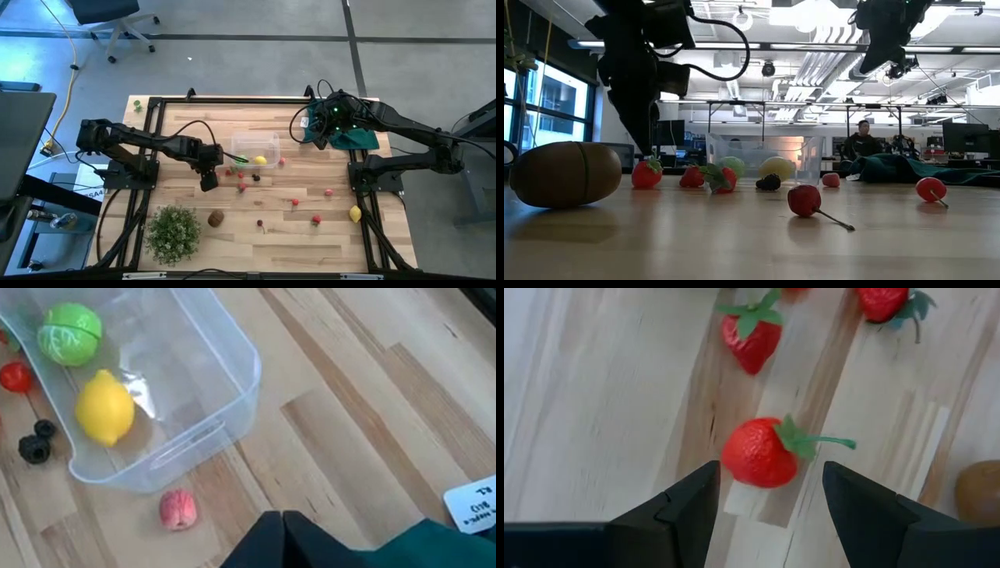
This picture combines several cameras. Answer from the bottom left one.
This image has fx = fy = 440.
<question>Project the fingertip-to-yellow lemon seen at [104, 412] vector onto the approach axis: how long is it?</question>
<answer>23.3 cm</answer>
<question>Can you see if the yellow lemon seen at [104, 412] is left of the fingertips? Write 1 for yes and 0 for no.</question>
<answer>1</answer>
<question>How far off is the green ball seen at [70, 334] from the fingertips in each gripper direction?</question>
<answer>Left 15.3 cm, up 2.1 cm and forward 28.0 cm</answer>
